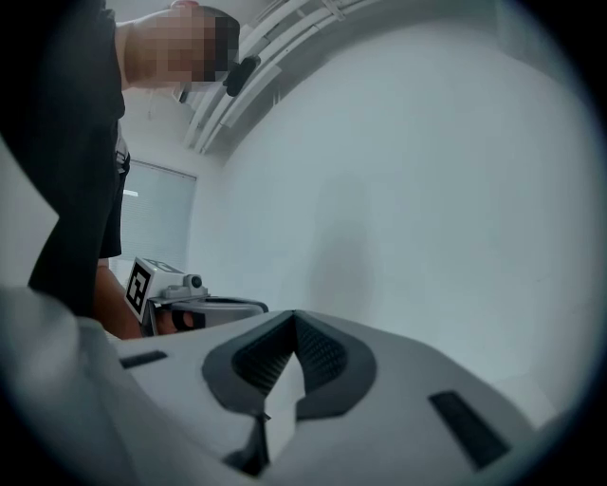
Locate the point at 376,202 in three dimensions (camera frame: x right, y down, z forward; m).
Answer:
(0.246, -0.134, 0.446)

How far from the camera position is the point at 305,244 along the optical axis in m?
0.603

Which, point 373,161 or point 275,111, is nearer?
point 373,161

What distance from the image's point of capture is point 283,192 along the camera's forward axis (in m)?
0.724

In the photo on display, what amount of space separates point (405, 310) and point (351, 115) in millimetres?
801

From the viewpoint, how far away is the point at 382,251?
0.425 meters

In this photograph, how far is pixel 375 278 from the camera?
16.97 inches

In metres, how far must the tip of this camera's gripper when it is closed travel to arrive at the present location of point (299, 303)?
0.541

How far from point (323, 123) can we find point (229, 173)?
1.072 m

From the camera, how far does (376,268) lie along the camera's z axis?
43.3 cm

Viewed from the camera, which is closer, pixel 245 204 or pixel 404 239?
pixel 404 239

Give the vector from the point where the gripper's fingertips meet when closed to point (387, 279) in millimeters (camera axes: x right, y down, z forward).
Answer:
(272, 65, 301)

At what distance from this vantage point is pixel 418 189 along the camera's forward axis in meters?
0.360

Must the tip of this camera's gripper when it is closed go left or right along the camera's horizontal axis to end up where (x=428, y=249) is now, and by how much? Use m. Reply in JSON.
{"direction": "right", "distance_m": 0.369}

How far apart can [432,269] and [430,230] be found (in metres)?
0.113

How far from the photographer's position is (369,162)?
461 millimetres

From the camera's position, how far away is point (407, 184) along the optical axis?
382 mm

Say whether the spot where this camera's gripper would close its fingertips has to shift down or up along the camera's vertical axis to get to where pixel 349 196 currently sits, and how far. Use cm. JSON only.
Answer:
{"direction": "up", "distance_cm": 22.0}

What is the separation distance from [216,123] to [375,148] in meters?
1.436

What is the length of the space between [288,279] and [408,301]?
18.96 inches

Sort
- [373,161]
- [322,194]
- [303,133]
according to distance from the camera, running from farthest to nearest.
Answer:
[303,133] > [322,194] > [373,161]

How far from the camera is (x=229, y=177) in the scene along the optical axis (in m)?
1.241

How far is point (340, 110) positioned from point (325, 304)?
0.880 m

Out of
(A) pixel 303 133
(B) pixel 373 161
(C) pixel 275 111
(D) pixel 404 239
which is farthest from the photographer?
(C) pixel 275 111

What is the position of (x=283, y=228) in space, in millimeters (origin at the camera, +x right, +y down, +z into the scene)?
(-100, -68, 699)

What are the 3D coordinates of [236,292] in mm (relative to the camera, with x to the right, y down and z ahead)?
(-478, 364, 942)
